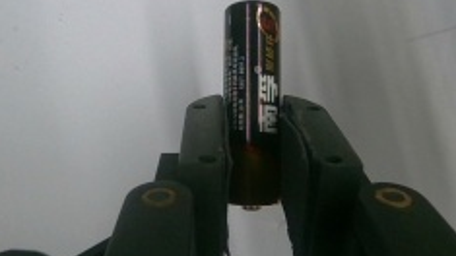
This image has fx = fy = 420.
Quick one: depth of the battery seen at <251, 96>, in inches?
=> Close to 3.9 inches.
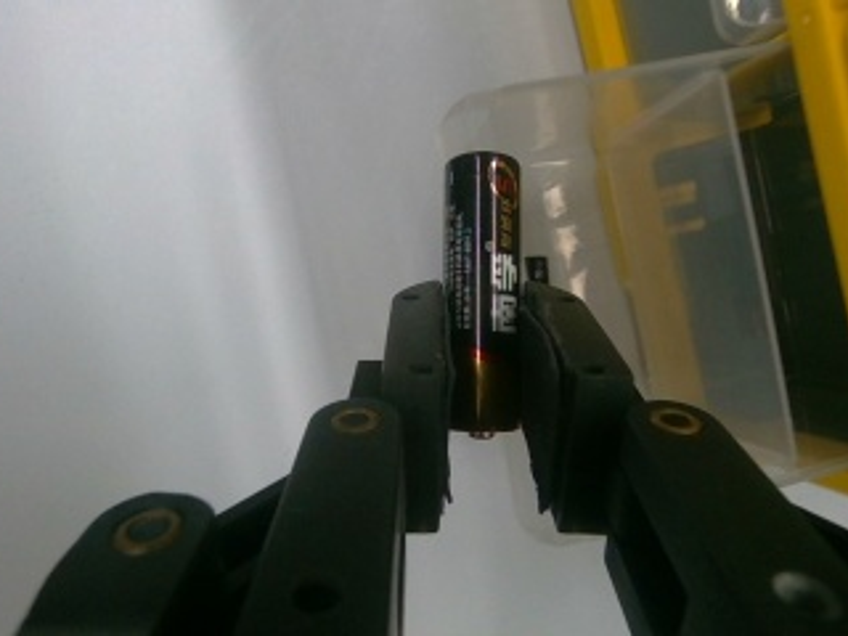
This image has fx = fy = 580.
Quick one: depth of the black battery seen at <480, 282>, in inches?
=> Close to 4.1 inches.
